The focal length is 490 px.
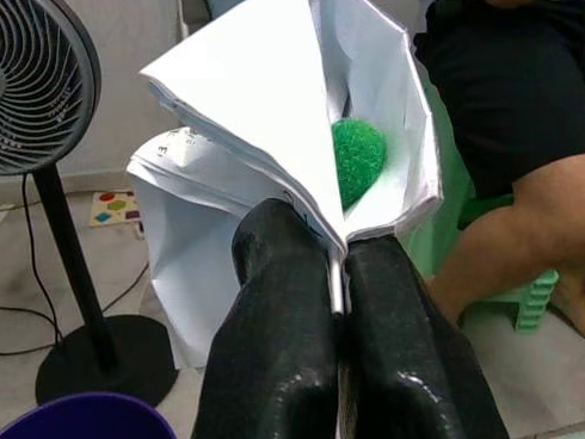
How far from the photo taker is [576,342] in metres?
1.09

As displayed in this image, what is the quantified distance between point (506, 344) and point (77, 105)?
0.98 meters

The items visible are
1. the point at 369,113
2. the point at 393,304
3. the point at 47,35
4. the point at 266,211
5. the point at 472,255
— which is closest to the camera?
the point at 393,304

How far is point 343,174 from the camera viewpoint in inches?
3.84

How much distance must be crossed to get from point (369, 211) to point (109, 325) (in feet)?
3.68

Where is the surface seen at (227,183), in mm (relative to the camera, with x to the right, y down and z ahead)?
(-14, -8, 106)

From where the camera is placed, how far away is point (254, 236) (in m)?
0.08

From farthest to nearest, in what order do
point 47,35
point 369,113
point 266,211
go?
1. point 47,35
2. point 369,113
3. point 266,211

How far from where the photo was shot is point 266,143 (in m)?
0.08

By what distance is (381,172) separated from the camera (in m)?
0.10

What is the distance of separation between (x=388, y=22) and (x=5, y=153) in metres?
0.65

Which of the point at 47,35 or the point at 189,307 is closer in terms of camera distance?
the point at 189,307

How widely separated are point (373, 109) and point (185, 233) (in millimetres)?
54

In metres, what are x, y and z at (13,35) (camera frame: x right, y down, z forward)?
(-0.333, -0.220, 0.567)

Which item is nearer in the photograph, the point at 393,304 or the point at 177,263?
the point at 393,304

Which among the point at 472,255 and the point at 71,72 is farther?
the point at 472,255

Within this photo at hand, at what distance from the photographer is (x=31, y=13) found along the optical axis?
0.56 metres

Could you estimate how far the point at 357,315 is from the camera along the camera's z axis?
2.56 inches

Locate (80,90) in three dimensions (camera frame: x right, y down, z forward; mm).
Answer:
(-266, -162, 601)

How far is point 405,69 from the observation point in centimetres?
10.2

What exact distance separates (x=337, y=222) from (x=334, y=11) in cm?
6.2

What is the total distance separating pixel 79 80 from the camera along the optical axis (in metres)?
0.60

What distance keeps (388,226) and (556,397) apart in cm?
109.3
